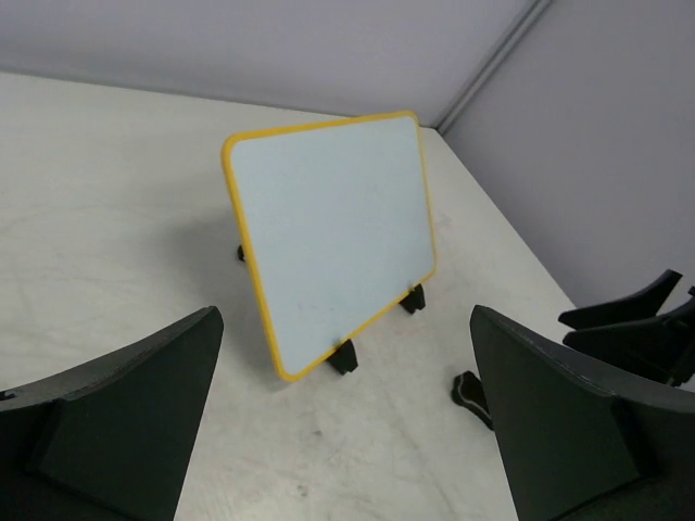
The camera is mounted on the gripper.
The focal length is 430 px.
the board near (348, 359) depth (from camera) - 40 cm.
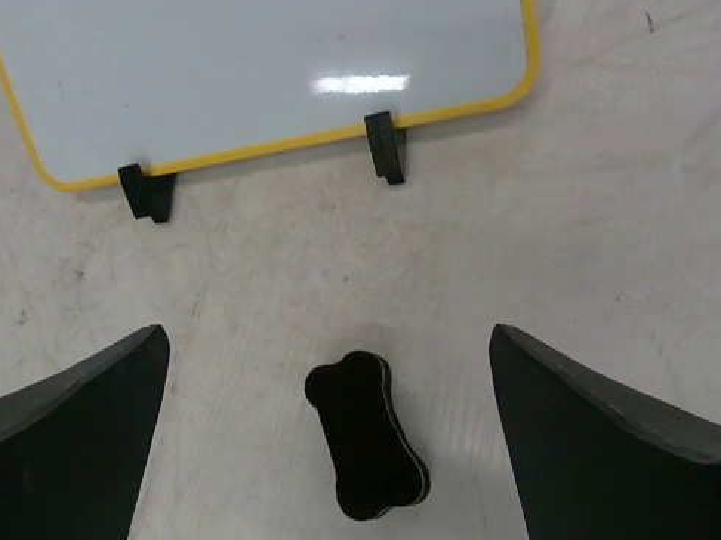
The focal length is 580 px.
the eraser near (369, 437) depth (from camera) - 25 cm.
